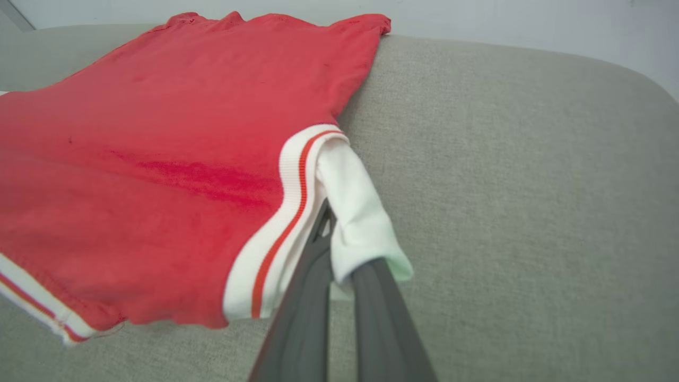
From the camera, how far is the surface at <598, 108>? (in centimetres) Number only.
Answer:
24.1
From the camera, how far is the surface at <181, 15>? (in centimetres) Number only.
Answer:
40.6
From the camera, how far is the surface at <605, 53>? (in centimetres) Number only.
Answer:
42.8
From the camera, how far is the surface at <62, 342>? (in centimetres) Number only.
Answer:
14.6
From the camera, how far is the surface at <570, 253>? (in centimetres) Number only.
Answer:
16.2
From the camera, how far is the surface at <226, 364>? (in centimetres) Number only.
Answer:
14.0
